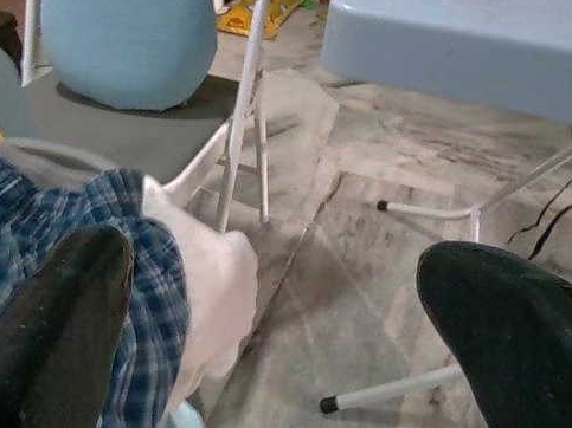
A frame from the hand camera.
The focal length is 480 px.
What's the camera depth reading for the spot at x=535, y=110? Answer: Looks like 30.9 cm.
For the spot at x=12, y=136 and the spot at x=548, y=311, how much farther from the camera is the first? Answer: by 42.2 cm
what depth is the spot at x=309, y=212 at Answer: I'd say 123.2 cm.
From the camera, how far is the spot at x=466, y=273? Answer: It's 9.1 cm away.
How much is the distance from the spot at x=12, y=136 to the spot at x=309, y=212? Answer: I'd say 82.1 cm.
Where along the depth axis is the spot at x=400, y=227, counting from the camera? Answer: 121.7 cm from the camera.
